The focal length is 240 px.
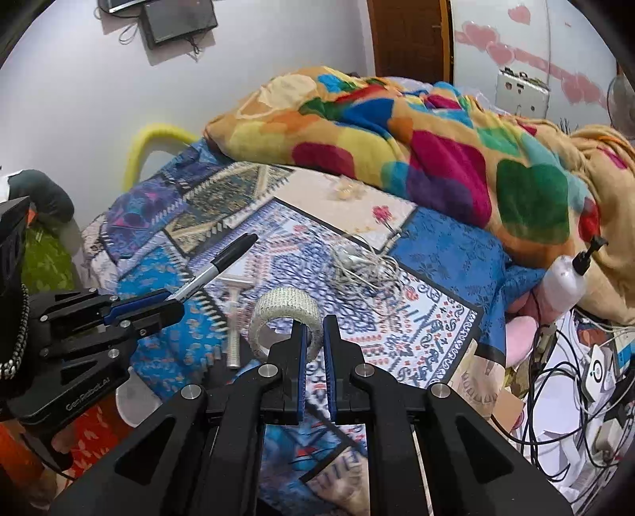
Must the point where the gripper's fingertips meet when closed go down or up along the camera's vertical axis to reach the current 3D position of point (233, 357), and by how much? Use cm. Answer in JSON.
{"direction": "down", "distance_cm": 5.5}

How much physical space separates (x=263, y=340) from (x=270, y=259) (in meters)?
0.18

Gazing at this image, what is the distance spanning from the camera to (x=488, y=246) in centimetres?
24.6

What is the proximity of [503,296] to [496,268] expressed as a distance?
40mm

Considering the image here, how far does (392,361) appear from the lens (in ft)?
0.64

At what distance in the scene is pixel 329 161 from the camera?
0.42m

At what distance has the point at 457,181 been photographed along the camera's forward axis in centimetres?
29.9

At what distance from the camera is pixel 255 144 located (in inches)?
19.89

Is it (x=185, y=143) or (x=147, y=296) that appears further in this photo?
(x=185, y=143)

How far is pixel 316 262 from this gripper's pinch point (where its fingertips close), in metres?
0.15

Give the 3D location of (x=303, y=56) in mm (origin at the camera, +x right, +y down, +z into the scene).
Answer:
(-55, -1612, 1401)

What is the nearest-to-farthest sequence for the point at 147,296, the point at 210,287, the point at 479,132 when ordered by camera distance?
the point at 147,296 → the point at 210,287 → the point at 479,132

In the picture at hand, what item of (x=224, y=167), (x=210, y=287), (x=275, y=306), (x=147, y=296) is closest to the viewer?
(x=275, y=306)

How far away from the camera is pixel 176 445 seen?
0.04 meters

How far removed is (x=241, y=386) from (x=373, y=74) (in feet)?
9.88

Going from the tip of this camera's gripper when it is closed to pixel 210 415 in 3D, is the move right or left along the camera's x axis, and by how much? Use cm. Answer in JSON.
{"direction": "left", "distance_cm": 3.0}

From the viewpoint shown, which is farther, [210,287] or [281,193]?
[281,193]

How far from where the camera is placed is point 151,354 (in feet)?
0.79

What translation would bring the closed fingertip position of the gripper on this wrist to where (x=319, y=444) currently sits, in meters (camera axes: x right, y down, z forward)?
(0.007, 0.111, 0.030)

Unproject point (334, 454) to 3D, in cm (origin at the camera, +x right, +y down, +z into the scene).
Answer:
(2.0, 15.4, 15.2)

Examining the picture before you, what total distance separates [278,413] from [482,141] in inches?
17.56

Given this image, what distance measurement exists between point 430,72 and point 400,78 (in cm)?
155.5

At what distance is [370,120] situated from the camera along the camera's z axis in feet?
1.39

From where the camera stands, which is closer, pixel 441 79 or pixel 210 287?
pixel 210 287

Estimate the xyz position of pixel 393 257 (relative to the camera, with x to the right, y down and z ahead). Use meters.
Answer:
(0.093, -0.007, 0.265)

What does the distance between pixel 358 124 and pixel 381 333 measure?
41.6cm

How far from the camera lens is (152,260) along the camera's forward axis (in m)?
0.34
